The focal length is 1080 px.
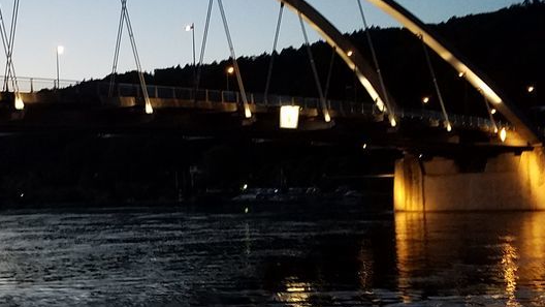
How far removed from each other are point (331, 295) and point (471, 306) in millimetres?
4259

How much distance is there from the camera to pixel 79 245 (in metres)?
53.0

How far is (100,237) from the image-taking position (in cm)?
6134

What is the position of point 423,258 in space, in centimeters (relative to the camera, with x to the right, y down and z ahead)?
(530, 372, 3904)

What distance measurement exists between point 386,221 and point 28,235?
25.1 m

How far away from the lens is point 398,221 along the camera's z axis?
75298 mm

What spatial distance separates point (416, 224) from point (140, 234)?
17.6m

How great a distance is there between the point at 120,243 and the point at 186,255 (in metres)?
11.3

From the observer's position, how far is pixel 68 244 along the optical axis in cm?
5424

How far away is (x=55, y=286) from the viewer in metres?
30.2

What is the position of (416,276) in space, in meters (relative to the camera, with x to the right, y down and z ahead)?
(4.07, 3.50, 31.48)

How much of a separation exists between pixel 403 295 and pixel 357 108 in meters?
49.9

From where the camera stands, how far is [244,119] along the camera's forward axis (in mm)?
55110

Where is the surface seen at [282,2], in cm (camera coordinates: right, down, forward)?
(53, -859, 6174)

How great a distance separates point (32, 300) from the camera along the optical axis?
2646 centimetres

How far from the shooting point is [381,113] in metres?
67.6

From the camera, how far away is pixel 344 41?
72260 millimetres

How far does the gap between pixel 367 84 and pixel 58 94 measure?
36.6 metres
